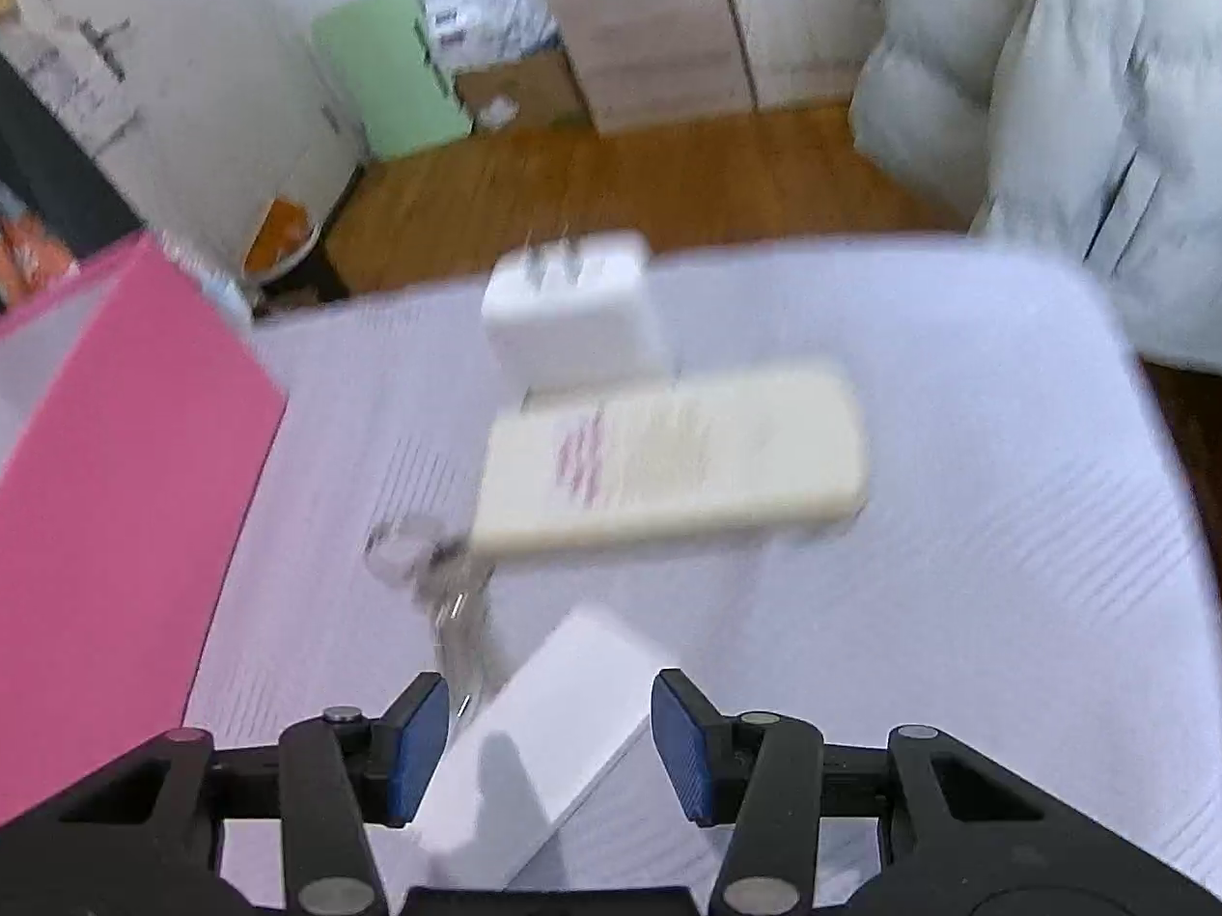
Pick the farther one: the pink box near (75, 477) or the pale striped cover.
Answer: The pink box.
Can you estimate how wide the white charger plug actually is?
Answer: About 54 millimetres.
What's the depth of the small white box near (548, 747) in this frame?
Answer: About 196 millimetres.
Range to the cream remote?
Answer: About 214 millimetres.
